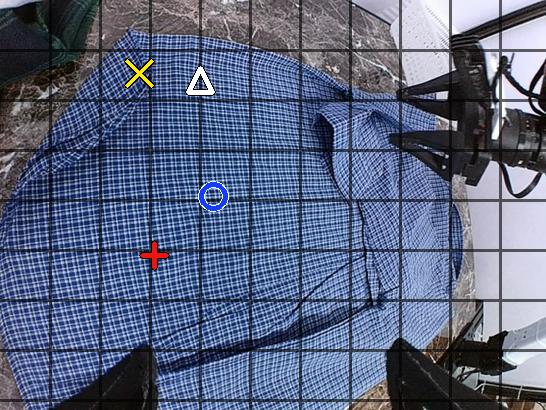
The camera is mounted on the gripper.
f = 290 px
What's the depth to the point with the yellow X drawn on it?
Around 18.9 cm
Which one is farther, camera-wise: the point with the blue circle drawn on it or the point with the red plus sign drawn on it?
The point with the blue circle drawn on it
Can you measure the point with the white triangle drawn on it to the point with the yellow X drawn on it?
Around 7.4 cm
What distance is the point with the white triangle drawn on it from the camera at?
Around 25.2 cm
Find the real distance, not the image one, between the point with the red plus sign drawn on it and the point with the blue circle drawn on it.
Around 7.2 cm
